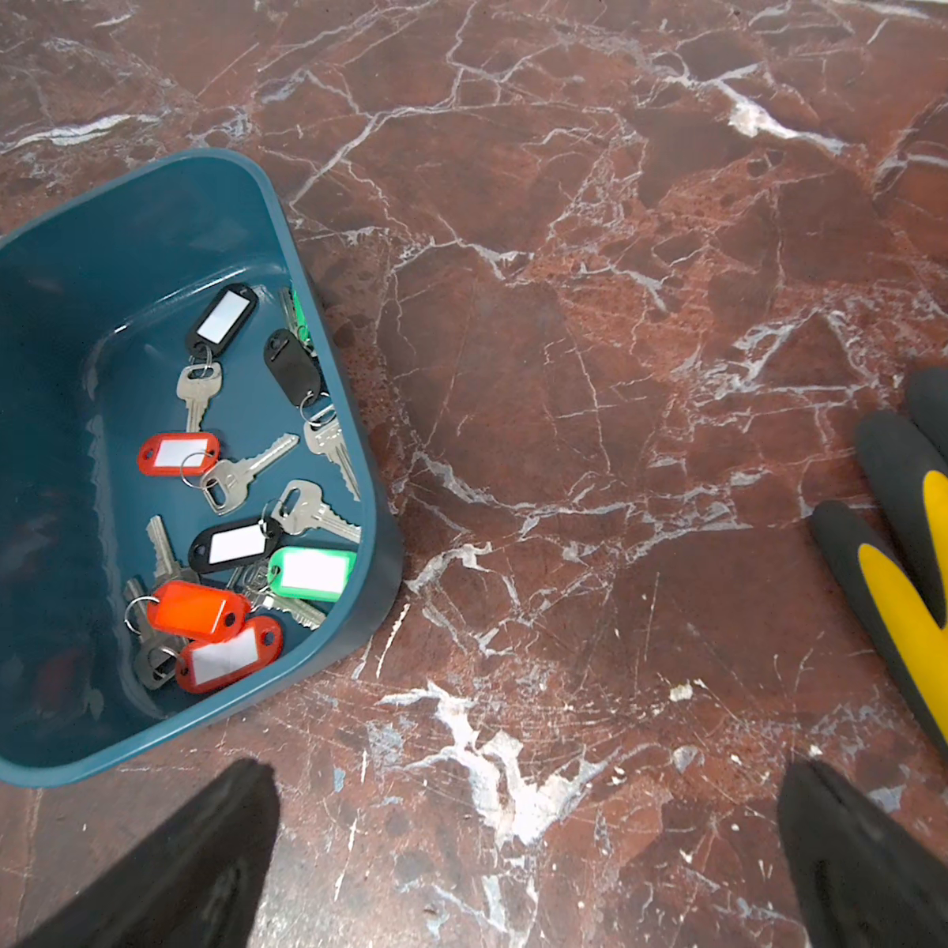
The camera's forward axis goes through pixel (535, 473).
pos of the black-tagged key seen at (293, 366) relative to cam, x forward, y left, z up, in mm Answer: (285, 124, 56)
camera frame is x forward, y left, z up. where is the red tag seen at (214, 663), in mm? Answer: (241, 141, -78)
